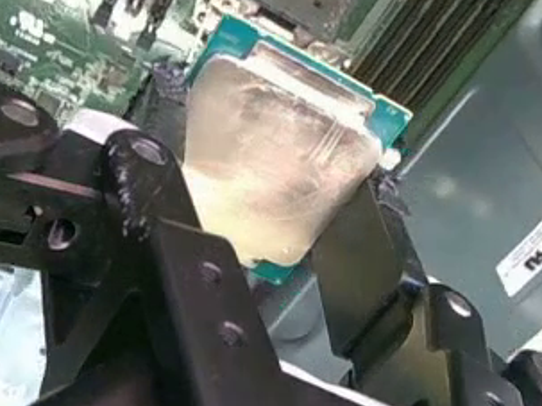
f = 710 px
<question>Point (160,262) is how far from the camera? No need to be exact.</question>
<answer>8 centimetres</answer>
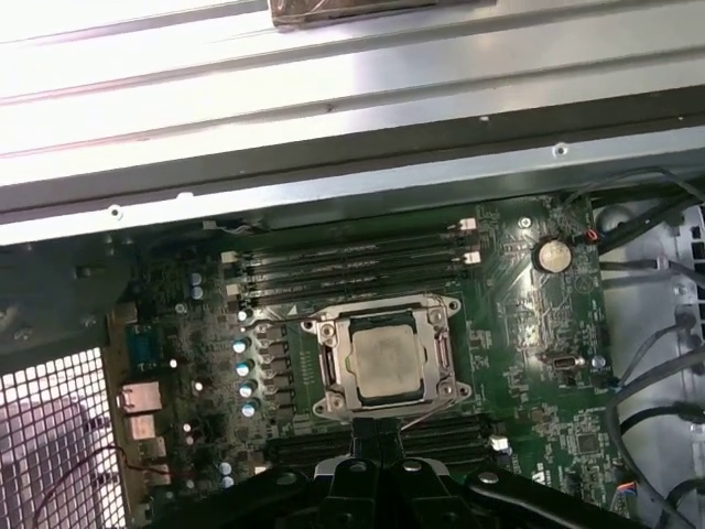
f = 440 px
<question>The silver cpu cover located at (331,359) is how far from the camera? No need to be exact.</question>
<answer>28 centimetres</answer>
